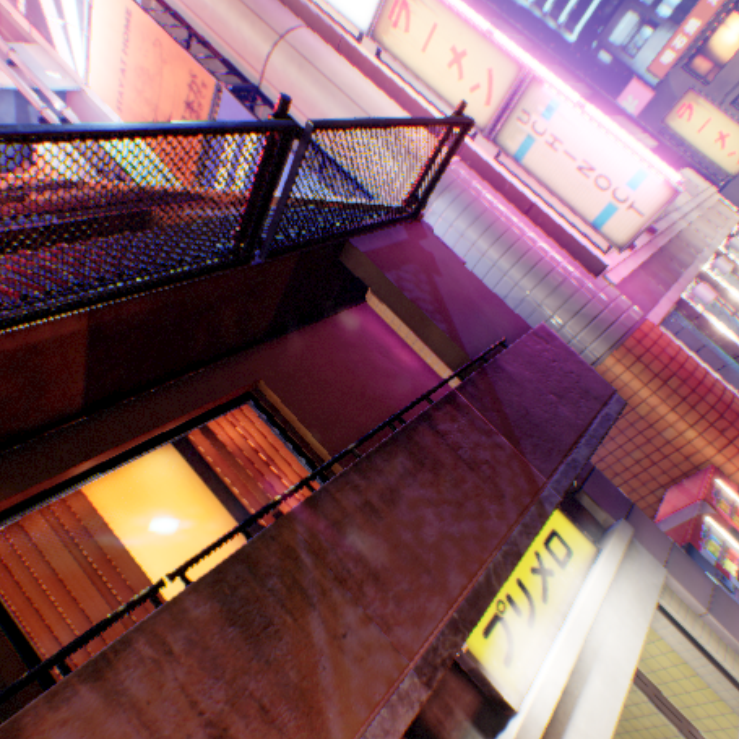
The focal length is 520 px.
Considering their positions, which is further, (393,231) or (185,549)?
(393,231)

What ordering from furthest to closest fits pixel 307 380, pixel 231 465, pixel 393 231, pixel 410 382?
pixel 410 382, pixel 393 231, pixel 307 380, pixel 231 465

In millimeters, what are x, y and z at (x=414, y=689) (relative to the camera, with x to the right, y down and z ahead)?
(238, 1680, 2590)

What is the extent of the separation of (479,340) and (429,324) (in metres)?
0.55

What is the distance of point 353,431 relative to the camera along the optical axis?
5366 mm

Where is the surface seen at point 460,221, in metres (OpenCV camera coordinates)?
(1.68, -2.69, 10.01)

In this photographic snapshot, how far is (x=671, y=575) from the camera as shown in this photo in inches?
216

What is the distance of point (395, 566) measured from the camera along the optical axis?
300 centimetres

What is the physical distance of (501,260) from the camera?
9.77m

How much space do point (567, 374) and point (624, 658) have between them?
265 cm

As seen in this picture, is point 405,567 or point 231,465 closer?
point 405,567

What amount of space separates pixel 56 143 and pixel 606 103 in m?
23.4

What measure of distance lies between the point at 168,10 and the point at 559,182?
9684mm

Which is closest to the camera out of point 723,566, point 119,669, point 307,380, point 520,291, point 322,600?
point 119,669

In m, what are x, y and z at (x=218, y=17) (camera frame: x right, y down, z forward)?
(-3.26, -7.48, 11.75)

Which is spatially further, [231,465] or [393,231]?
[393,231]

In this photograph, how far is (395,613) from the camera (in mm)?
2799

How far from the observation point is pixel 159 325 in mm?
4083

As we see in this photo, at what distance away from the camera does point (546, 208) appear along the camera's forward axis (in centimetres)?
1002

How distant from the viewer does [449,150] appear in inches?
218

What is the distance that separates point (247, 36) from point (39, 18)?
6.89 metres

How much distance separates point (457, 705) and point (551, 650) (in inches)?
38.3

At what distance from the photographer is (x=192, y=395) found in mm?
4768
